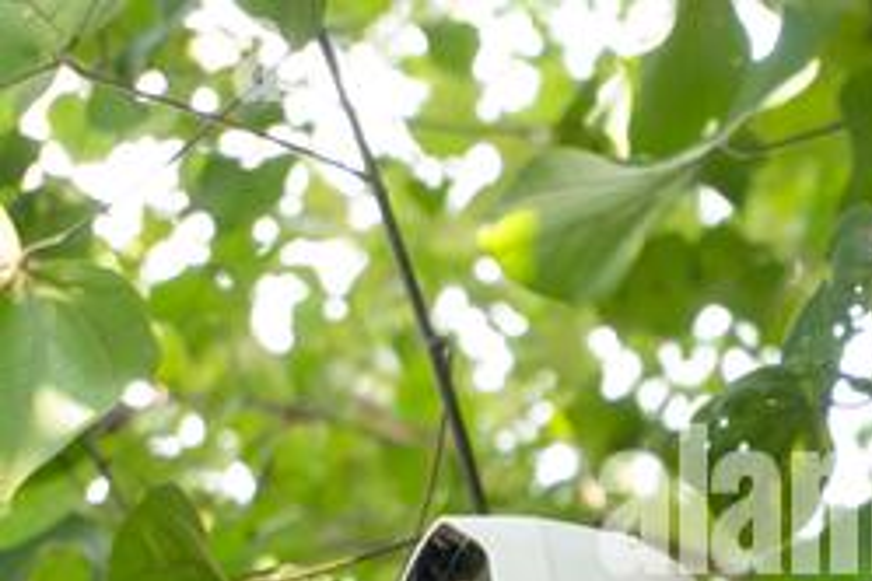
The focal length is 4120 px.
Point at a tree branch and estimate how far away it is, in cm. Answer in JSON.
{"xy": [411, 288], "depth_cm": 167.1}
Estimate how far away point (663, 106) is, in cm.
176.7
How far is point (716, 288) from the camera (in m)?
2.07
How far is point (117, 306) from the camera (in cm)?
148.9
